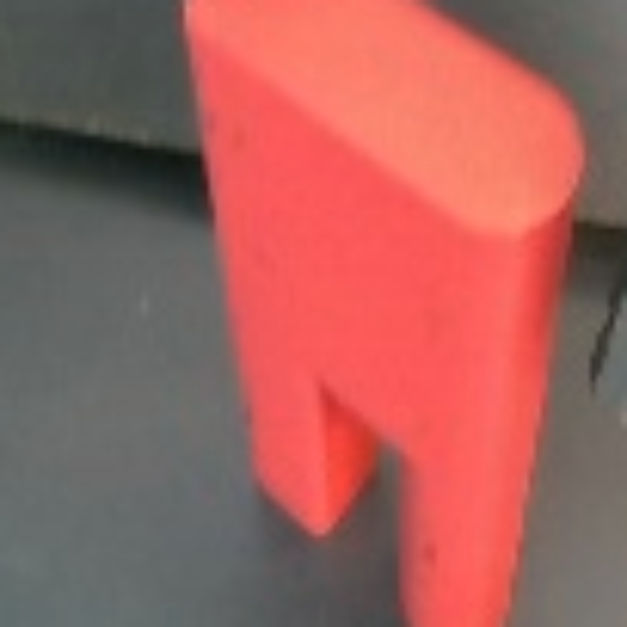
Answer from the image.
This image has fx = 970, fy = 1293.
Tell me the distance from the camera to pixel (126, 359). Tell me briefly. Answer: Somewhere near 0.244m.
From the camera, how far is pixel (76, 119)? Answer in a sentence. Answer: That's 0.267m.
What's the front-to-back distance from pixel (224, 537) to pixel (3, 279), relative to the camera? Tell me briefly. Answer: Estimated 0.040m.
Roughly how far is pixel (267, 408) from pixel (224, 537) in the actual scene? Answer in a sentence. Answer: It's about 0.032m.
